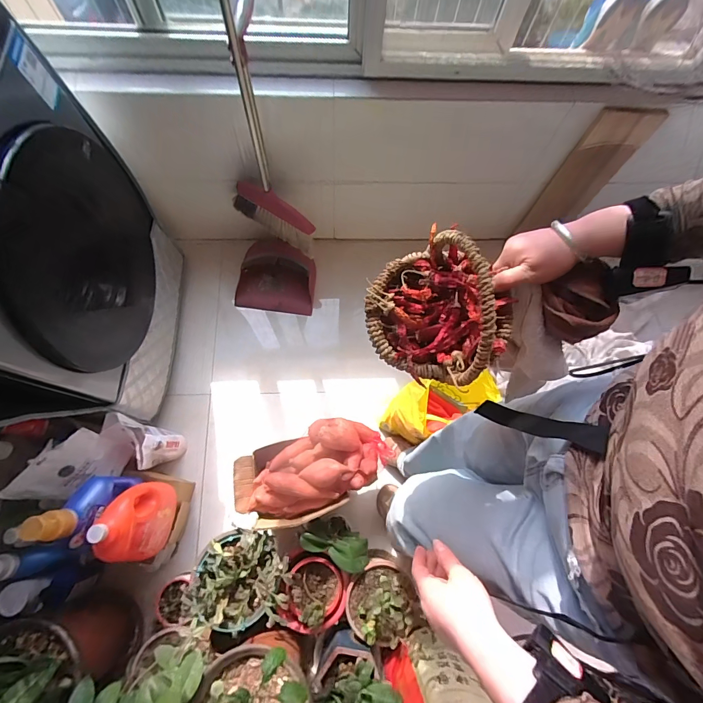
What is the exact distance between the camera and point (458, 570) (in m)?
0.396

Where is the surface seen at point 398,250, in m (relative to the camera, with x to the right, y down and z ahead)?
(0.178, -0.384, 1.422)

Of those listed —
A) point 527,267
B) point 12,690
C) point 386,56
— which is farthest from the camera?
point 386,56

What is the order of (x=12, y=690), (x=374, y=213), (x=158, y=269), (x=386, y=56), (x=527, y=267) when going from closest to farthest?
1. (x=527, y=267)
2. (x=12, y=690)
3. (x=386, y=56)
4. (x=158, y=269)
5. (x=374, y=213)

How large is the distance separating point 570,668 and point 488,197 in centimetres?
121.1

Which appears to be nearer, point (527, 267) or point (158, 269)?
point (527, 267)

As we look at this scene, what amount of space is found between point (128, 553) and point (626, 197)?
1.985m

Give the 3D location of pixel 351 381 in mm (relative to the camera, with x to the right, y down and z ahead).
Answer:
(-1, 100, 1248)

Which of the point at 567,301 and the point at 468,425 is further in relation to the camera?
the point at 468,425

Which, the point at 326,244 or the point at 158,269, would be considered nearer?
the point at 158,269

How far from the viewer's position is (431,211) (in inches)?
50.31

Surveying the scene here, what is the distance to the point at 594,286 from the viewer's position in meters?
0.412

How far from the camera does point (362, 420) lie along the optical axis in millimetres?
1249

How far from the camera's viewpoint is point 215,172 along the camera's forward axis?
3.716 feet

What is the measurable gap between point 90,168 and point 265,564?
3.286 ft

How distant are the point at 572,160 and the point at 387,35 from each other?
0.600 meters

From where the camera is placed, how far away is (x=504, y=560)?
0.465m

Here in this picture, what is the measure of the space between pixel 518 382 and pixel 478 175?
84.4 centimetres

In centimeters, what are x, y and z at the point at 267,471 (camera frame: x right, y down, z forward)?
(-20.9, 30.0, 93.2)

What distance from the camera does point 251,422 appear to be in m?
1.189

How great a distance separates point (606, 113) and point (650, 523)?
3.640 ft

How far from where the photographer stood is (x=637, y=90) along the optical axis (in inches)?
36.32

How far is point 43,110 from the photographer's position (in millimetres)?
706
